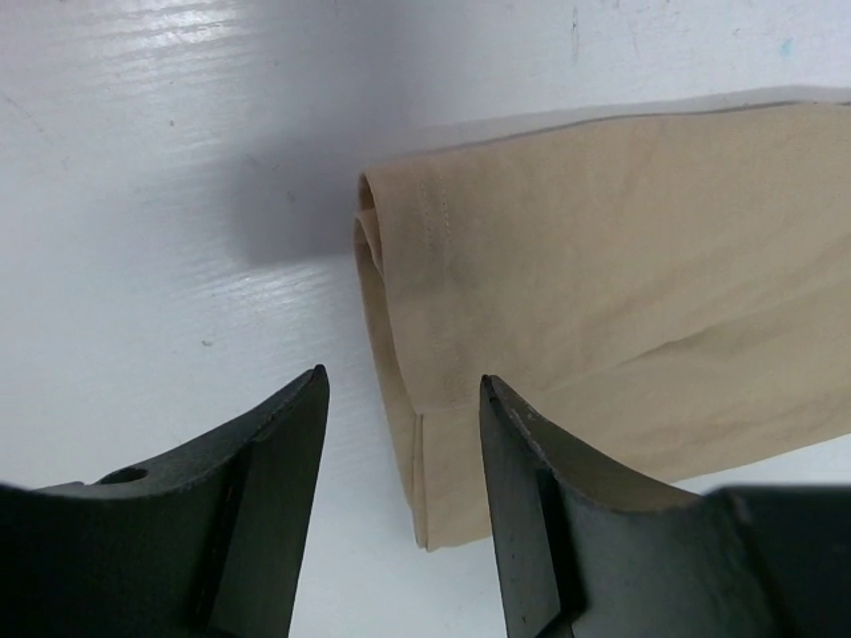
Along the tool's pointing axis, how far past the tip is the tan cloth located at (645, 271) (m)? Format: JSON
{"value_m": 0.061}

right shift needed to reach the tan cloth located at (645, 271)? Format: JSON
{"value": true}

